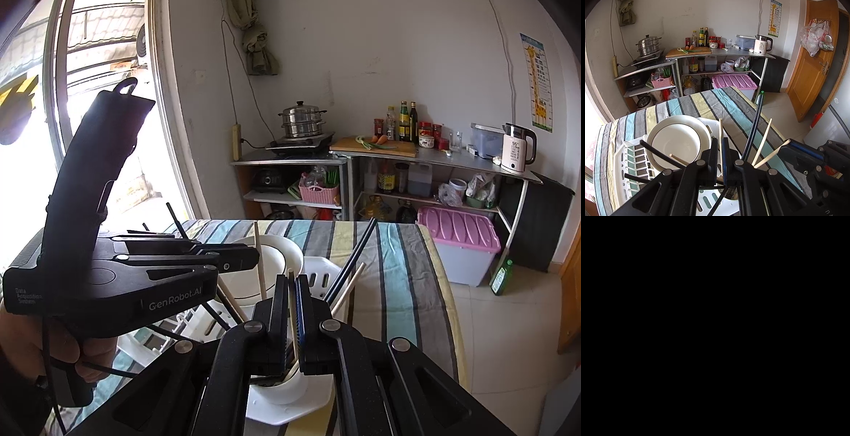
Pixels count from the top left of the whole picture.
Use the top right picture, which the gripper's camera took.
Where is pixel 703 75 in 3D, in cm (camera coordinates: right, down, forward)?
(-19.0, -45.4, 146.9)

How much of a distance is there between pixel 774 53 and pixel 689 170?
2.052m

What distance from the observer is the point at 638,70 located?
788 mm

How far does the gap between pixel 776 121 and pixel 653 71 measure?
1650 millimetres

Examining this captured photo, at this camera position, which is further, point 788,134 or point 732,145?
point 788,134

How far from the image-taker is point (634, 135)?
29.8 cm

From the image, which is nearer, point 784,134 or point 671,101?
point 671,101

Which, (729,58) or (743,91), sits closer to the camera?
(743,91)

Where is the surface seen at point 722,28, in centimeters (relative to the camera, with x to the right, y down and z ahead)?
(6.2, -102.9, 115.0)

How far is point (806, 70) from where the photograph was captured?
119.0 centimetres

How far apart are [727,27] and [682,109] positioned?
4.362ft

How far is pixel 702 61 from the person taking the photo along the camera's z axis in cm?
128.9

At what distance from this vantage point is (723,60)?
4.697 ft

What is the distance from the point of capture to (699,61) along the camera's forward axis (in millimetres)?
1283

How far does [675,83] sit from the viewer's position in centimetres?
106.5

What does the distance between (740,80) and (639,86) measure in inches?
49.68

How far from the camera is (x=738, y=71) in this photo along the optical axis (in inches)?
56.69

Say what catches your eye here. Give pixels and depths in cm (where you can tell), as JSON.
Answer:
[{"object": "white dish rack", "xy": [621, 161]}, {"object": "pink-lidded bin", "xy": [734, 81], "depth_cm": 135.8}, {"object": "striped tablecloth", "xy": [720, 104], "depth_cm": 43.3}, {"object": "wooden door", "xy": [814, 61]}, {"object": "pale wooden chopstick", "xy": [720, 130]}, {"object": "white bowl", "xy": [676, 143], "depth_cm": 24.2}]
